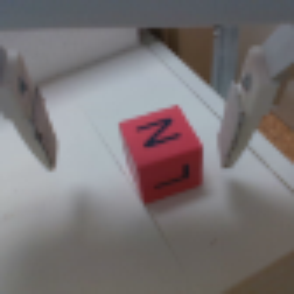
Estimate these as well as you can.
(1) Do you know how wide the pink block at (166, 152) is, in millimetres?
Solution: 36 mm.
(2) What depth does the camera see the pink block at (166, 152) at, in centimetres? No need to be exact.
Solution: 18 cm.
